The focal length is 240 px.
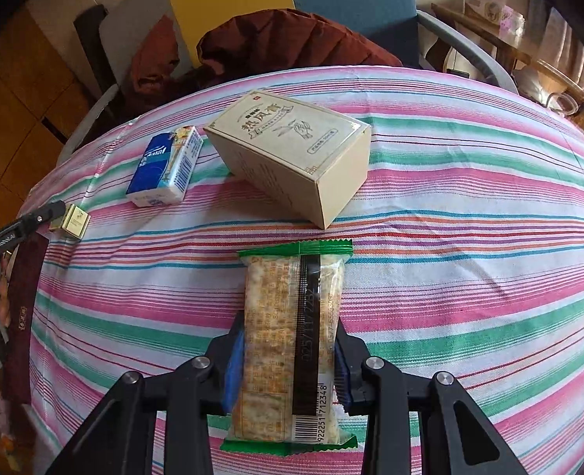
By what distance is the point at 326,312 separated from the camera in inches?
3.90

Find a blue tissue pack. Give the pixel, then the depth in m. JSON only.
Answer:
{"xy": [167, 166], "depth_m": 0.170}

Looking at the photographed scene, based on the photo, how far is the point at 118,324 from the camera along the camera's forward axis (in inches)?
5.56

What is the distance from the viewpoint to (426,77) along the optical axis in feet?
0.681

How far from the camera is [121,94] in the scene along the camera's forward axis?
0.692m

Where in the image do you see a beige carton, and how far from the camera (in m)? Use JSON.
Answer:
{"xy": [292, 153], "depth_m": 0.116}

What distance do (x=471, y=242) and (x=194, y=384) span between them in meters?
0.167

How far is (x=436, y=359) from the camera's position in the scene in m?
0.101

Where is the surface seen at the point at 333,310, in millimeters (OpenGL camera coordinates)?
(18, -32, -100)

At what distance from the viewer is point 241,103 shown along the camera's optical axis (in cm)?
14.7

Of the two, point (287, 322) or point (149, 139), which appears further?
point (149, 139)

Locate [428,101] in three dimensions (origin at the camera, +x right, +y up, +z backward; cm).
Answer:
(14.0, 14.2, -18.7)

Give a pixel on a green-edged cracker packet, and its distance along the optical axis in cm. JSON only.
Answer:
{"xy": [292, 333], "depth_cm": 9.6}

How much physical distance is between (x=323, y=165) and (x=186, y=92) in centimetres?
54.6

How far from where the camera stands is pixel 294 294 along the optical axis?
10.5cm

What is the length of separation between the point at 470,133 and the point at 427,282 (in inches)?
6.19

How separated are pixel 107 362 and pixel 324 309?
0.575 feet

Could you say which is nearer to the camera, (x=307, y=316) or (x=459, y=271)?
(x=307, y=316)

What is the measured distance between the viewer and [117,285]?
0.157 m

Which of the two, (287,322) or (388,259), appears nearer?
(287,322)
